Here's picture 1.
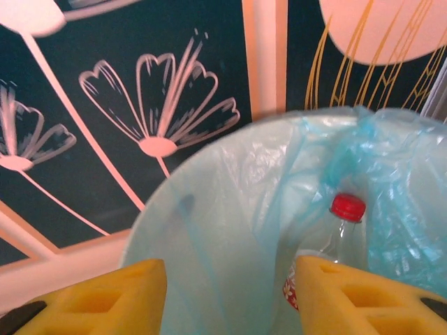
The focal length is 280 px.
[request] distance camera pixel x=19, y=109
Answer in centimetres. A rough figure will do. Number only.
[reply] 25
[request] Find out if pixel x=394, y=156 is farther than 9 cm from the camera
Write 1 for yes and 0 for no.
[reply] 1
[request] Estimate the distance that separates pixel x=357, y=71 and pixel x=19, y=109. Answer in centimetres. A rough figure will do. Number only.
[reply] 36
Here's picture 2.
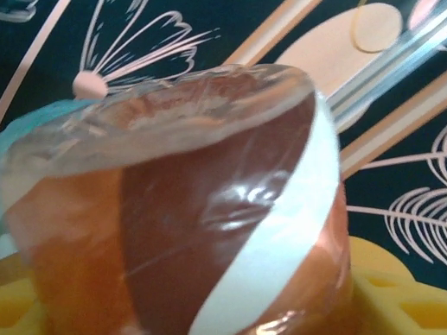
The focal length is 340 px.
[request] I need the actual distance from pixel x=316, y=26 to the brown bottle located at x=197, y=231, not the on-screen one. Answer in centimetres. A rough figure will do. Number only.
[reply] 40
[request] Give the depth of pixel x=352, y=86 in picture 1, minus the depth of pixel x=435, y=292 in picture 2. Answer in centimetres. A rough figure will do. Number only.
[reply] 26
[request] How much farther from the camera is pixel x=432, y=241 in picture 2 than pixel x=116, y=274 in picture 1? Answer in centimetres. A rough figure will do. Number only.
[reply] 43
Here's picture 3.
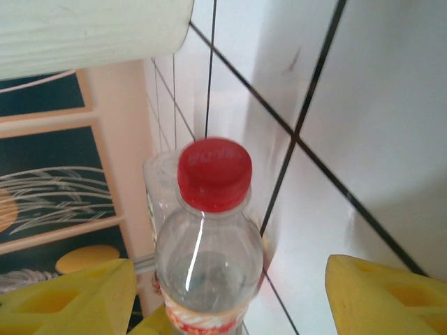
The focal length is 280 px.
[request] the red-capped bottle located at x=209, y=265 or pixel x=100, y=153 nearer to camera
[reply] red-capped bottle located at x=209, y=265
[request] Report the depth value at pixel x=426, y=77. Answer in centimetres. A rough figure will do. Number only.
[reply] 6
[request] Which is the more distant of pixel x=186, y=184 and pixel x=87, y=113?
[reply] pixel x=87, y=113
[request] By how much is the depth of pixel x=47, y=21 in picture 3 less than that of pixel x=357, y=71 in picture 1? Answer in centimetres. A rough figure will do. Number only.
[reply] 15
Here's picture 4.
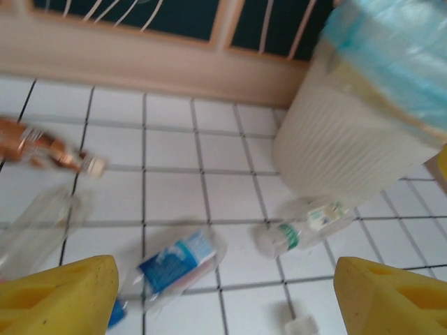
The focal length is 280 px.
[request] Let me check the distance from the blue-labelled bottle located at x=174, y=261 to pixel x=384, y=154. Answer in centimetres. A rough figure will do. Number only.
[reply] 32
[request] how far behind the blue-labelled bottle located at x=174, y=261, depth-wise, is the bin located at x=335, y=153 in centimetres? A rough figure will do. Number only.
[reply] 10
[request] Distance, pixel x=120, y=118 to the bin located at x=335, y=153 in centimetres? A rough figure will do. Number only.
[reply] 38
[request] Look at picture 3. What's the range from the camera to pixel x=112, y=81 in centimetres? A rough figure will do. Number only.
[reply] 51
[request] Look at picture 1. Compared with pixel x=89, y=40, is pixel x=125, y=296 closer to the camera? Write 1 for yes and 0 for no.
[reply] 1
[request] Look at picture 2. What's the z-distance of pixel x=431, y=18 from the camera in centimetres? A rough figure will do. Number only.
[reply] 50
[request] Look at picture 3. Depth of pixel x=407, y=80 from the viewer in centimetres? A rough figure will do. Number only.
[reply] 7
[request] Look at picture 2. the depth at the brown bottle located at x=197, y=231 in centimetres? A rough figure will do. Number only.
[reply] 6
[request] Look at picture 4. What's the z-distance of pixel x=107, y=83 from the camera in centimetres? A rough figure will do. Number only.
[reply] 57
